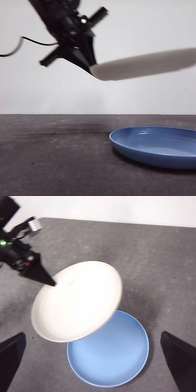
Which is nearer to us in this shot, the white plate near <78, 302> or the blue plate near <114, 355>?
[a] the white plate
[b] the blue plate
[a] the white plate
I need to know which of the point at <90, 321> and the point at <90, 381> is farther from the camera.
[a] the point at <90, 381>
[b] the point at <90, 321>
[a] the point at <90, 381>
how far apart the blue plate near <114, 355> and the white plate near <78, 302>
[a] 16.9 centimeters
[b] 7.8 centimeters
[a] 16.9 centimeters
